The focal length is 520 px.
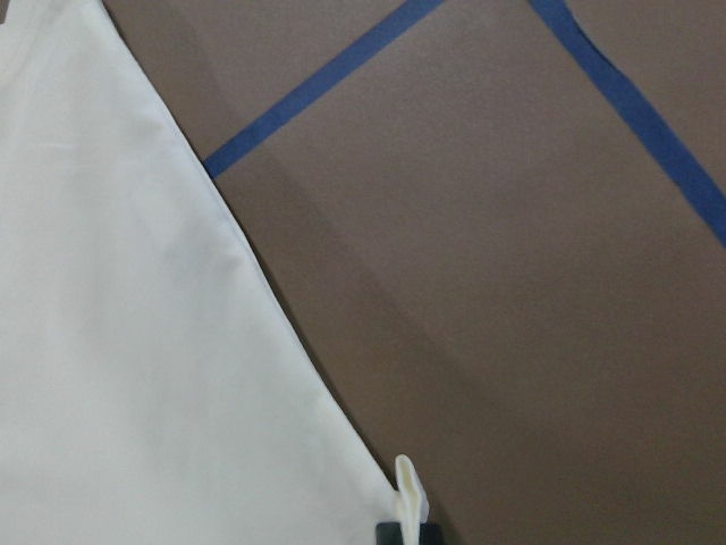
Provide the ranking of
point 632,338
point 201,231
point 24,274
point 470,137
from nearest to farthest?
point 632,338
point 470,137
point 201,231
point 24,274

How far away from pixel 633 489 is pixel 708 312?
63 mm

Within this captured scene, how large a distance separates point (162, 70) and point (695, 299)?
0.761ft

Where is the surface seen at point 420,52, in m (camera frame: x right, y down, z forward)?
(0.022, -0.085, 0.204)

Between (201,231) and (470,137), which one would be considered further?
(201,231)

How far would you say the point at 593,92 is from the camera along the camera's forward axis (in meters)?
0.185

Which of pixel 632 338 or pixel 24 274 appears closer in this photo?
pixel 632 338

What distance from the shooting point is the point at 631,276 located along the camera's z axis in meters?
0.177

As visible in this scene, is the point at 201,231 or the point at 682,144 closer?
the point at 682,144

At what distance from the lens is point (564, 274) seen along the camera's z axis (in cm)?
18.3

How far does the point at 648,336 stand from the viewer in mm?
174

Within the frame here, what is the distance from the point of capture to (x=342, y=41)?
214mm

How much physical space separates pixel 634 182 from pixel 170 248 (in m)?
0.182

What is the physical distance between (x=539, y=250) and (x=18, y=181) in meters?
0.243

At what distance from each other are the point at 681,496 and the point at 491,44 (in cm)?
16.8

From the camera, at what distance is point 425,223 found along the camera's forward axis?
0.648 feet

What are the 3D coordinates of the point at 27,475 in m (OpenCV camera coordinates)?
(-0.149, 0.091, 0.232)

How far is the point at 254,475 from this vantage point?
0.667 feet

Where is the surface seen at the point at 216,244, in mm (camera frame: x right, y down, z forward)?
(-62, -11, 220)

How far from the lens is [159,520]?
0.695 feet

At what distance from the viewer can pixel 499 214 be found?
7.50 inches

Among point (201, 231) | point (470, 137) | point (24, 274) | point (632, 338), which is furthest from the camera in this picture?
point (24, 274)

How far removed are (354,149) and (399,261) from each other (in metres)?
0.049
